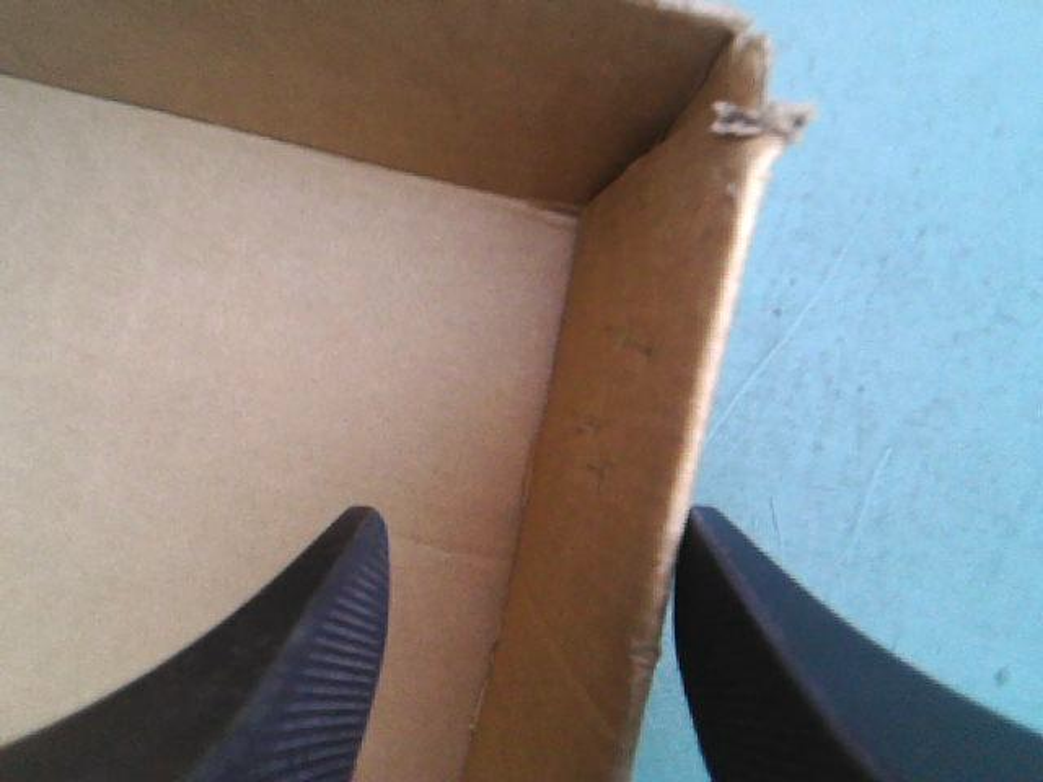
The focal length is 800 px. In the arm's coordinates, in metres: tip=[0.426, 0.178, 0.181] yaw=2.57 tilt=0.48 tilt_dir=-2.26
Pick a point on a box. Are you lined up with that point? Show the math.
Box: pixel (400, 256)
Spot straight below the gripper: (500, 514)
Offset right in the picture ≈ -0.027 m
Offset up in the picture ≈ 0.067 m
Picture right, in the arm's axes = (cos(yaw), sin(yaw)) = (cos(2.57), sin(2.57)) = (-0.841, 0.541)
Picture up, in the arm's axes = (-sin(yaw), cos(yaw)) = (-0.541, -0.841)
Move = offset right × picture right + offset up × picture up = -0.027 × (-0.841, 0.541) + 0.067 × (-0.541, -0.841) = (-0.014, -0.071) m
Target = tip + move = (0.426, 0.178) + (-0.014, -0.071) = (0.412, 0.107) m
Length of the move = √((-0.014)² + (-0.071)²) = 0.072 m
Lined up (within 0.02 m)? 0.072 ≥ 0.02, so no
